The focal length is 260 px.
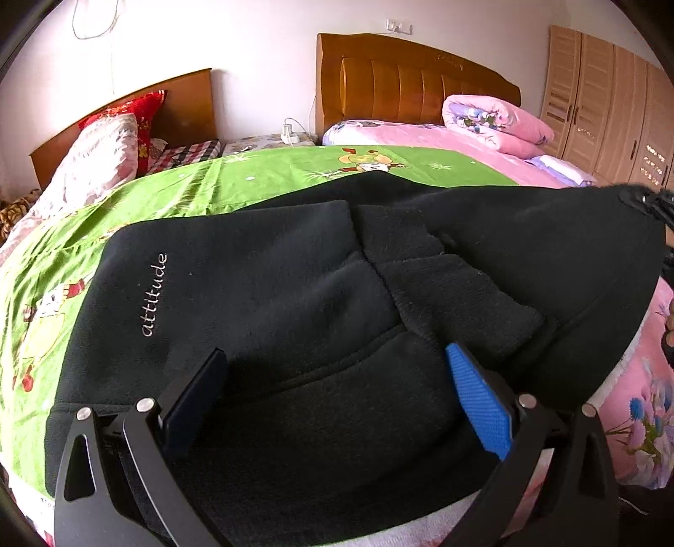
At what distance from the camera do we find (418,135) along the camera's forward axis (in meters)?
1.089

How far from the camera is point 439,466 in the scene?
0.259 feet

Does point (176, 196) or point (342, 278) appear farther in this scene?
point (176, 196)

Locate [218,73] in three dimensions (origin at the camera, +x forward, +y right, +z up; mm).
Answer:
(1021, -657, 1161)

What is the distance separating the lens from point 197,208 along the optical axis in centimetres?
27.4

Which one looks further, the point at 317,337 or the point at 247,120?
the point at 247,120

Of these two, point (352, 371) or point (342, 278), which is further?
point (342, 278)

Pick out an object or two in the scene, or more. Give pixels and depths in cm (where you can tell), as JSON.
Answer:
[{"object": "wooden headboard", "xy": [413, 88], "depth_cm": 126.2}, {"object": "pink bed", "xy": [421, 135], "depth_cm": 110.4}, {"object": "pillow", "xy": [97, 160]}, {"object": "green cartoon sheet", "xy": [261, 177], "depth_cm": 34.9}, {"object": "wardrobe", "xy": [611, 105]}, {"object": "folded pink quilt", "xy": [497, 122], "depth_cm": 102.4}]

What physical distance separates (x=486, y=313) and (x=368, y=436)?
0.086m

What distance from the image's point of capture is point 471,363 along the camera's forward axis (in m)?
0.089

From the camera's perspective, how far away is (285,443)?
0.278ft

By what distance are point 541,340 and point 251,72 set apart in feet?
5.460

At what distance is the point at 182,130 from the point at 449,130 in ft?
5.225

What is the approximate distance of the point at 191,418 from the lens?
71mm

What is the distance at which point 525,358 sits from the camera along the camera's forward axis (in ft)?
0.339

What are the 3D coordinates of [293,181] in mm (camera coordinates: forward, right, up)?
(335, -56, 131)

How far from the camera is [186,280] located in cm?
13.8

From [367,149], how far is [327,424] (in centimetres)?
50.2
